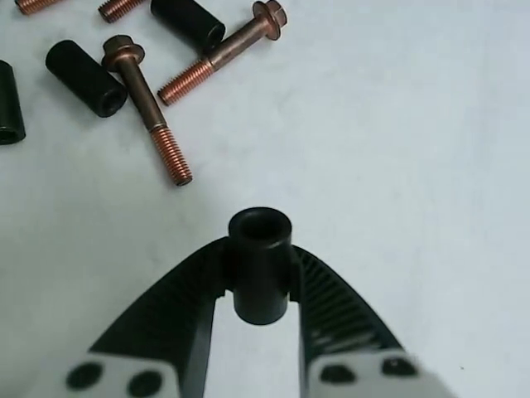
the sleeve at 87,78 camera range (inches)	6
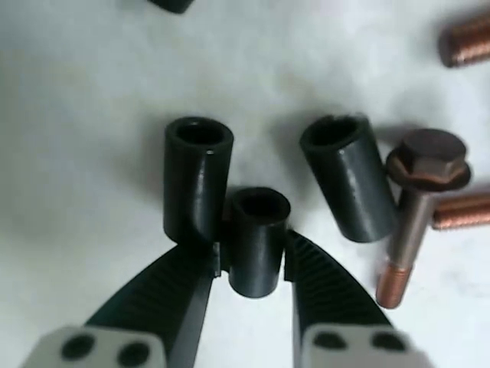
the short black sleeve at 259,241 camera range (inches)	4
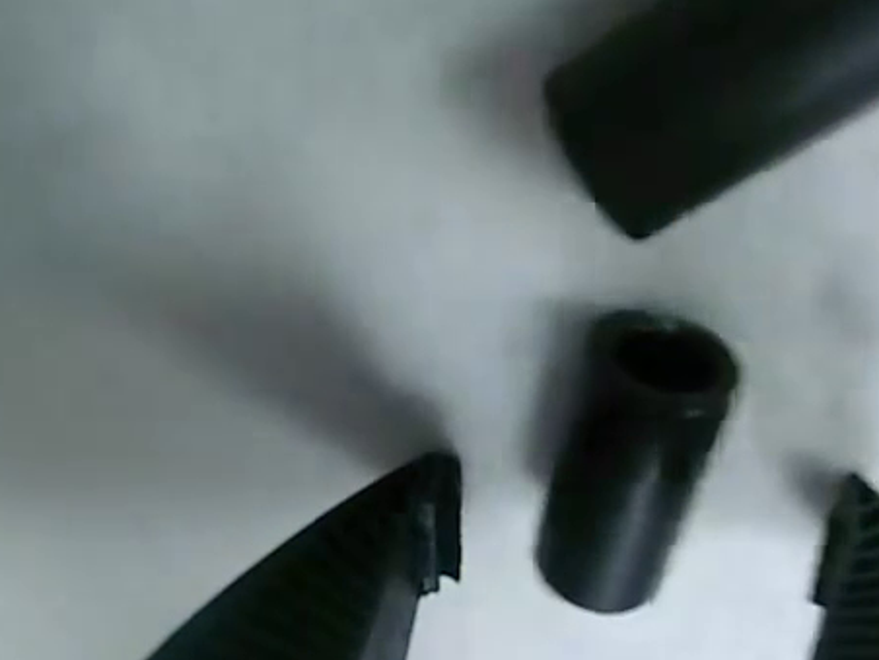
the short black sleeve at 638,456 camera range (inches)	4
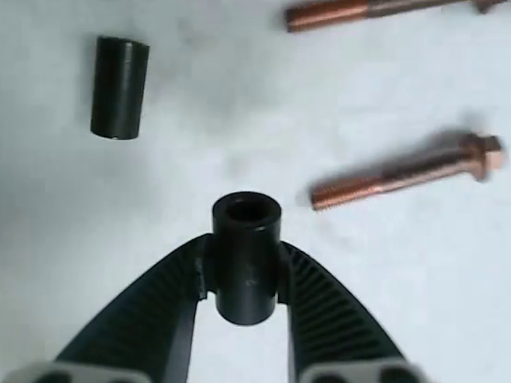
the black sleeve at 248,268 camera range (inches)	5
